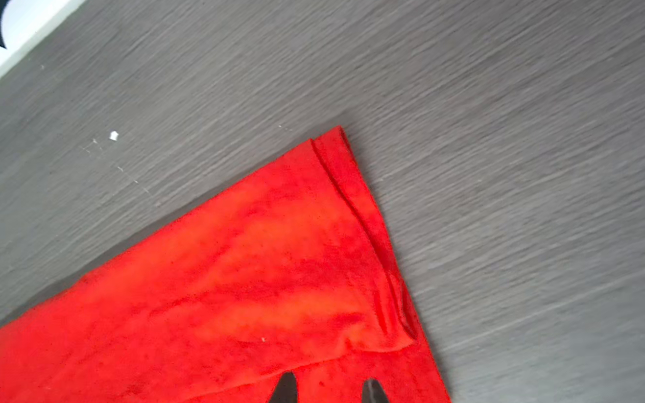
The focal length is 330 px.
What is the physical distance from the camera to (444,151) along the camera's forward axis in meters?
0.186

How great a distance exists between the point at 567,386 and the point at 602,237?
7.3cm

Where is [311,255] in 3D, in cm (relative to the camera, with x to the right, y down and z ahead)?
(-0.7, 3.2, 20.7)

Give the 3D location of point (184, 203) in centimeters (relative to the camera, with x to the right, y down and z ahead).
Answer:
(-9.9, 0.2, 24.0)

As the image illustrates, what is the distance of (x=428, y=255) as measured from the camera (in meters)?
0.186

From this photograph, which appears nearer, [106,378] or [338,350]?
[338,350]

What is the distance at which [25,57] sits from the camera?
295 mm

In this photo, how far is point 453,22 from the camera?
186 mm

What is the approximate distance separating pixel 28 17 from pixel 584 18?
0.429m

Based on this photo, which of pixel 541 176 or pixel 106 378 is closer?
pixel 541 176

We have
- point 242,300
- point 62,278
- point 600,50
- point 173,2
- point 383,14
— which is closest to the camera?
point 600,50

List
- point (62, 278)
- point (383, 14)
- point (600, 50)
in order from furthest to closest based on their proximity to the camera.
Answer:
1. point (62, 278)
2. point (383, 14)
3. point (600, 50)

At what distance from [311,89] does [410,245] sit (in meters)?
0.110

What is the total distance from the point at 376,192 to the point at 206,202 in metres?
0.117

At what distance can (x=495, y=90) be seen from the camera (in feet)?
0.585

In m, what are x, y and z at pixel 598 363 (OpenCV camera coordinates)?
(0.139, 0.076, 0.160)

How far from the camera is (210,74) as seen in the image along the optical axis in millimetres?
236

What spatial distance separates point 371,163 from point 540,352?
13.1 centimetres

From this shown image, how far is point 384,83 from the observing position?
197 millimetres

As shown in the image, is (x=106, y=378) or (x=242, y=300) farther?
(x=106, y=378)

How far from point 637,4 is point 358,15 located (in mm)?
142

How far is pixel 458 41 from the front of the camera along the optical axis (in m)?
0.185

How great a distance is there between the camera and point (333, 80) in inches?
8.18
